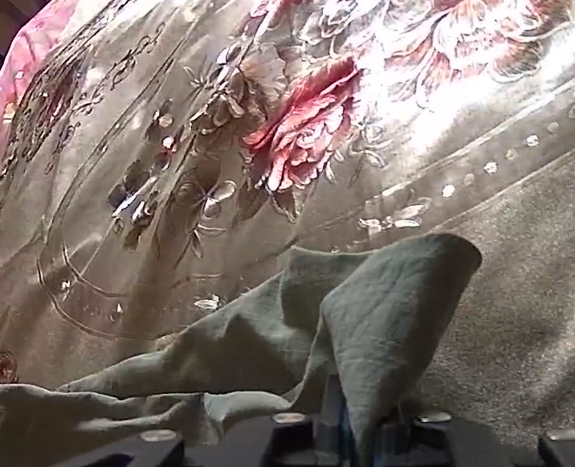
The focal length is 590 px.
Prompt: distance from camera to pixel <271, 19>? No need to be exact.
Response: around 0.40m

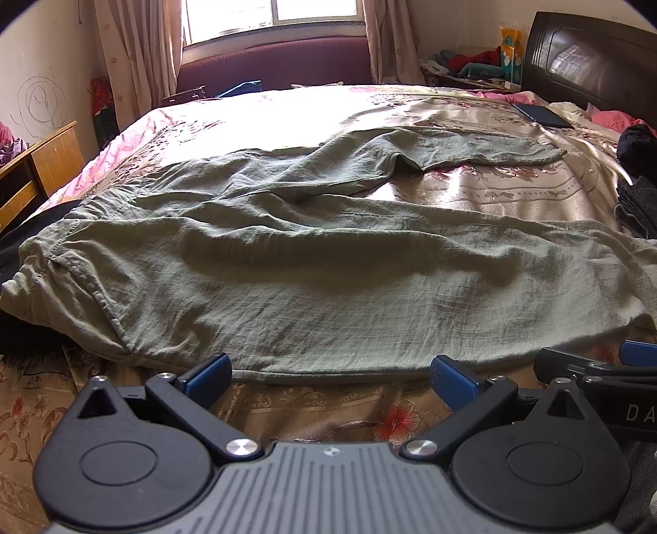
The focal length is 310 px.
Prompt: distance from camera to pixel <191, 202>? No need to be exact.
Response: around 0.30m

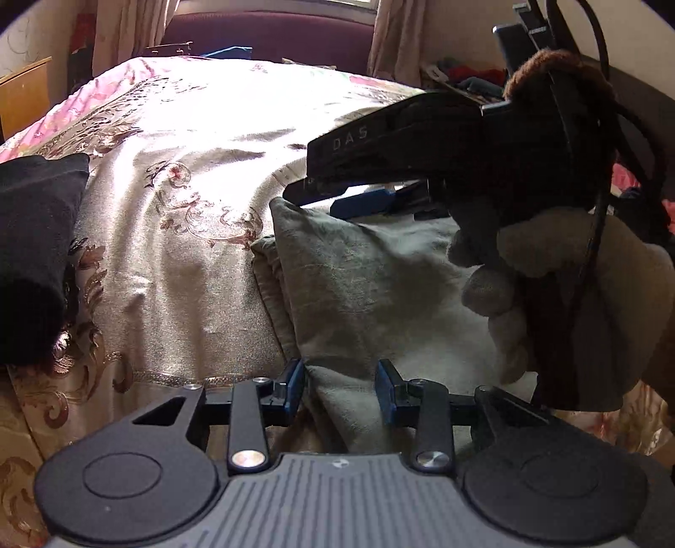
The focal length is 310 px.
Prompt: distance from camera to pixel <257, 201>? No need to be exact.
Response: around 0.26m

